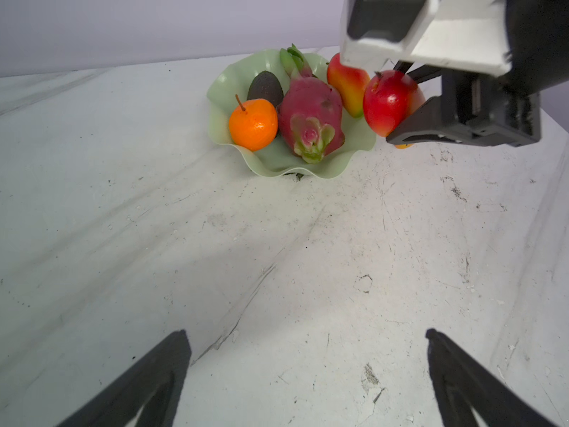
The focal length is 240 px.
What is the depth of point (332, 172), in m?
0.287
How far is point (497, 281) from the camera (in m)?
0.309
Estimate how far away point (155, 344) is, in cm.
22.7
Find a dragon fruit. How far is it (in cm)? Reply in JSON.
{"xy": [312, 111], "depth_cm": 28.5}
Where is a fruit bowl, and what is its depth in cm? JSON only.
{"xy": [355, 134], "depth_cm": 33.9}
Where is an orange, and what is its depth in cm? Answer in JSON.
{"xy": [254, 123], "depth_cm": 27.6}
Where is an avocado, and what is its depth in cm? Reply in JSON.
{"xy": [264, 88], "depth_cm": 32.9}
